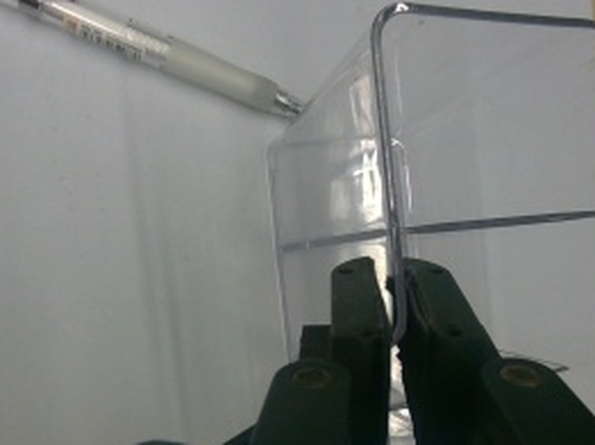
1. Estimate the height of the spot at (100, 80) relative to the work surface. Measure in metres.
0.000
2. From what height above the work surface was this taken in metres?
0.181
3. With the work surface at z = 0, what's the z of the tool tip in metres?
0.083
